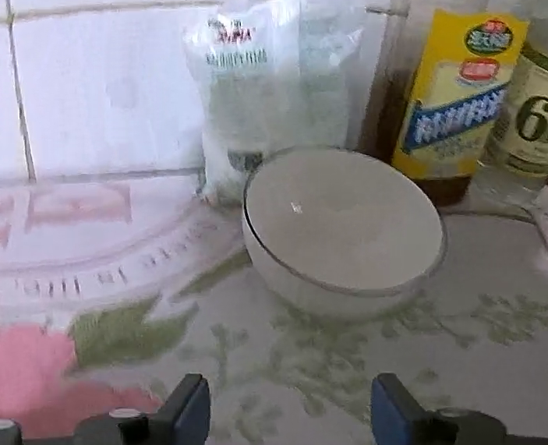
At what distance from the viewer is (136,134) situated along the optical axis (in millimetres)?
404

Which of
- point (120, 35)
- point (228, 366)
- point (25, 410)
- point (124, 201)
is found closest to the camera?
point (25, 410)

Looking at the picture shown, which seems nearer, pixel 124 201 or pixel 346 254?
pixel 346 254

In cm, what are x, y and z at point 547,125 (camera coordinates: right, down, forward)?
(20.0, -7.3, 39.5)

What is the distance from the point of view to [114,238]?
37.2cm

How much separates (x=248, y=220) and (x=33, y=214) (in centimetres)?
16.4

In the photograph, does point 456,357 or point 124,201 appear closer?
point 456,357

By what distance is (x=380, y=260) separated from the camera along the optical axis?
1.106 ft

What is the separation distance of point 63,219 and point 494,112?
11.94 inches

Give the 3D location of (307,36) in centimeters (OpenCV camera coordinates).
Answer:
(2.1, -11.6, 35.3)

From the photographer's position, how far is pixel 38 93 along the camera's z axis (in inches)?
14.28

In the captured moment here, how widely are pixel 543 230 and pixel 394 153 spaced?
143mm

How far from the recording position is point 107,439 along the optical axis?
0.290 ft

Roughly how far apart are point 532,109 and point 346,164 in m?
0.150

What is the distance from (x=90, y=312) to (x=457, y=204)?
27.9cm

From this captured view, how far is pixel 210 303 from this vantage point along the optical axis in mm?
344

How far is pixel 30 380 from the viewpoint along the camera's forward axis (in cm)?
29.2

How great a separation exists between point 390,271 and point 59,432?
201mm

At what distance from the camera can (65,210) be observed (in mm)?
384

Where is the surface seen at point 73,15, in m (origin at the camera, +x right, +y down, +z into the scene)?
(-0.123, -0.128, 0.332)

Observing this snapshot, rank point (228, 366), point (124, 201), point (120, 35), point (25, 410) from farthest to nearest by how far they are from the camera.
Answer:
1. point (124, 201)
2. point (120, 35)
3. point (228, 366)
4. point (25, 410)

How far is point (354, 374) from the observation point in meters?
0.320

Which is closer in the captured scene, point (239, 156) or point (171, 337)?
point (171, 337)
